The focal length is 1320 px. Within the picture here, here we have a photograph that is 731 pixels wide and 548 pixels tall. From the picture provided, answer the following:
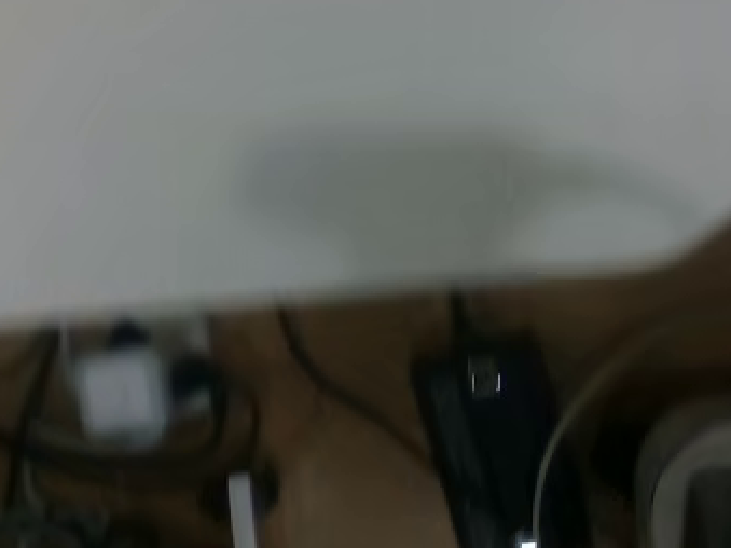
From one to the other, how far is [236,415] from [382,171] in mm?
638

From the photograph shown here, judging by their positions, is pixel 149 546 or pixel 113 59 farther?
pixel 149 546

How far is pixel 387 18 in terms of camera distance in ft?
1.460

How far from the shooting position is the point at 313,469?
105.8 cm

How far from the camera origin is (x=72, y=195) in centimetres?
45.9

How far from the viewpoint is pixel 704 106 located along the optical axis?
43.8 centimetres

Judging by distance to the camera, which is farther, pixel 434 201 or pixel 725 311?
pixel 725 311

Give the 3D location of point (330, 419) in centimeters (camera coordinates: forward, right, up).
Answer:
(105.1, -2.7, -11.6)

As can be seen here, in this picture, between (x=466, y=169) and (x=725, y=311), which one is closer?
(x=466, y=169)

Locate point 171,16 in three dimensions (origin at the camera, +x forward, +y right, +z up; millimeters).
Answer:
(451, -66, 88)

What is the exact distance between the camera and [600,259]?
1.455 feet

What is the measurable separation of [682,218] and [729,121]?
3.6cm

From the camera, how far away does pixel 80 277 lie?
0.461 meters

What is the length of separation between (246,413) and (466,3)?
0.661 meters

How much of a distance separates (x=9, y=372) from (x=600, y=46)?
752 mm

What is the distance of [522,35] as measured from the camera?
0.441 metres

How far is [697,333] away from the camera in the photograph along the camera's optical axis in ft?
3.338

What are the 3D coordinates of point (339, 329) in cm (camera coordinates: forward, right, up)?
(103.7, -2.0, -4.3)

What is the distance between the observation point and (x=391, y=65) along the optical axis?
446 mm

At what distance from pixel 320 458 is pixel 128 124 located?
63.5 cm

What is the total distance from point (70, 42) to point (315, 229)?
105 millimetres
